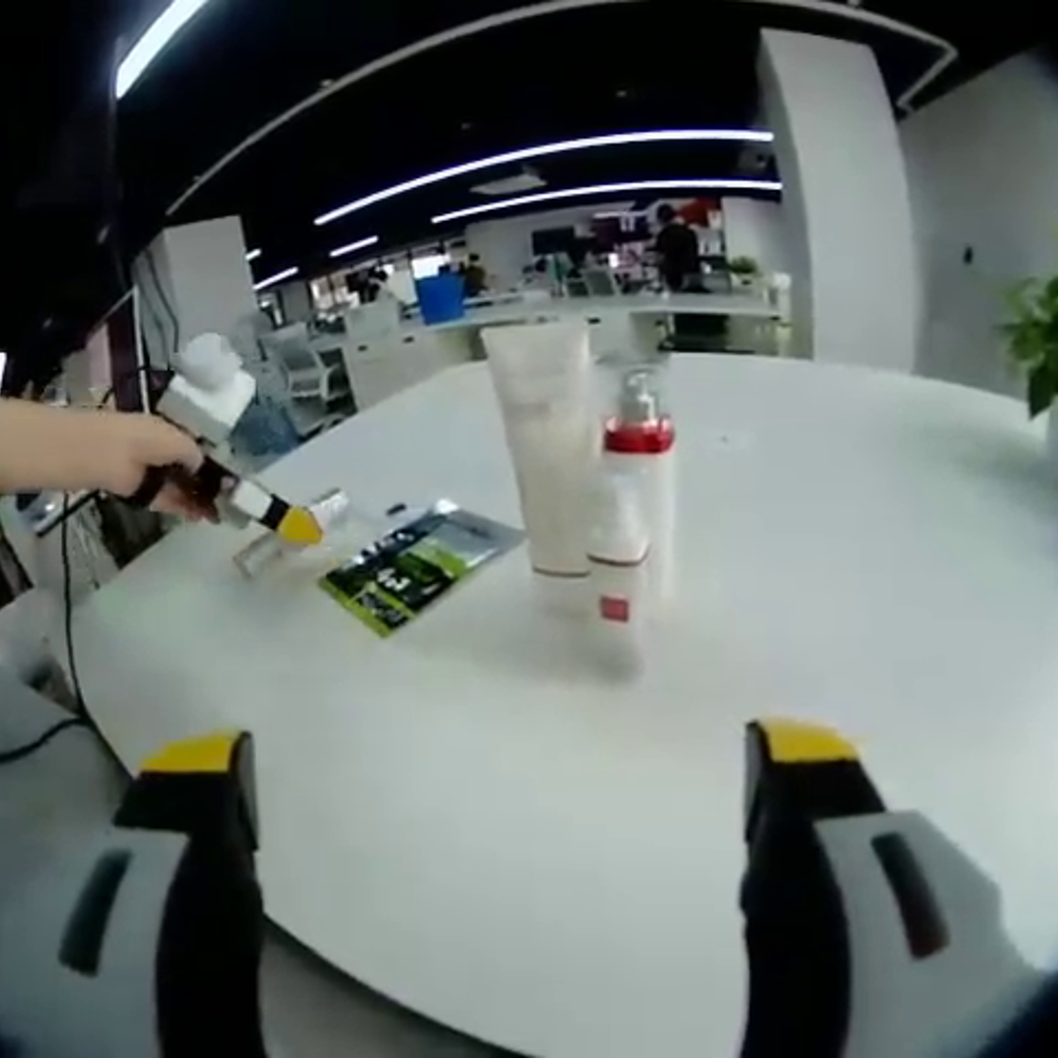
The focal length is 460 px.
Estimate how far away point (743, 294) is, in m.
2.878
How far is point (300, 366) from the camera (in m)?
3.316
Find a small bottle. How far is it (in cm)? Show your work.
Position in the image: (618, 552)
Edge pixels: (589, 576), (646, 576)
Size in pixels = 646 - 589 = 57 px
Physical size ≈ 2.8 cm
Distance from the camera = focal length · physical size / size in pixels = 460 · 2.8 / 57 = 22.6 cm
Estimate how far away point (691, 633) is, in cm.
26.9
